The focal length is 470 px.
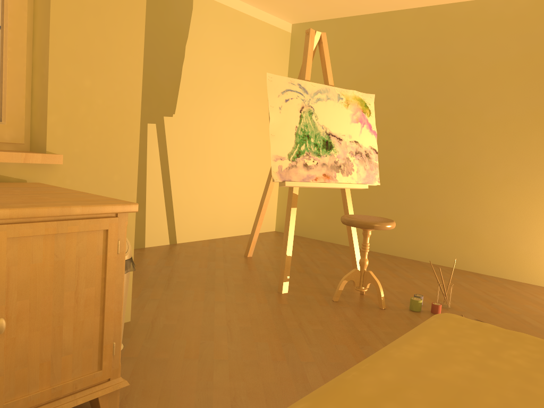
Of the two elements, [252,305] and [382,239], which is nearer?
[252,305]

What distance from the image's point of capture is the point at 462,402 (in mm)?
990

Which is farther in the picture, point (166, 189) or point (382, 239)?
point (382, 239)

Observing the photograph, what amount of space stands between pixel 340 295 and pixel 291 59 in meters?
3.27

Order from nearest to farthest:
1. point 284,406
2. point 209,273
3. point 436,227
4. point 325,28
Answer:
point 284,406, point 209,273, point 436,227, point 325,28

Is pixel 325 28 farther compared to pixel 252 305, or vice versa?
pixel 325 28

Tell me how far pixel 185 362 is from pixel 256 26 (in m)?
3.87

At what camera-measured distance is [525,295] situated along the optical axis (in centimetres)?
357

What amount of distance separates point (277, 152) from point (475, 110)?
2145 mm

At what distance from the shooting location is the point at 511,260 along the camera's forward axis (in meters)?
4.04

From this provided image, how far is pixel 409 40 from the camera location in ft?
14.9

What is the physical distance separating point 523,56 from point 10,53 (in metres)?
3.80

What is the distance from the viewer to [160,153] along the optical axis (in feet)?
13.7

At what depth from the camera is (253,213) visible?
17.3ft

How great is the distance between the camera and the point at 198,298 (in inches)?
114

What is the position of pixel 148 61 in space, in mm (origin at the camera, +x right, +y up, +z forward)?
(-1036, 1192, 3950)

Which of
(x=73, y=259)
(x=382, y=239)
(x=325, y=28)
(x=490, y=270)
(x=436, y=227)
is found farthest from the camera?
(x=325, y=28)

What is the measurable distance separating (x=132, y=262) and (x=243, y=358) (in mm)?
647

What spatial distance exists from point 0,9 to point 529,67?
3.82m

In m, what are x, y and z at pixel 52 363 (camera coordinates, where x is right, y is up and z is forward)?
(-0.65, -0.47, 1.39)

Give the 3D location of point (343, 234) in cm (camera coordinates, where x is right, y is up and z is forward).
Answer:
(77, -33, 506)

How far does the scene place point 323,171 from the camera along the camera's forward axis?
3326 millimetres

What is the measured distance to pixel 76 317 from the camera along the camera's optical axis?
4.69 ft
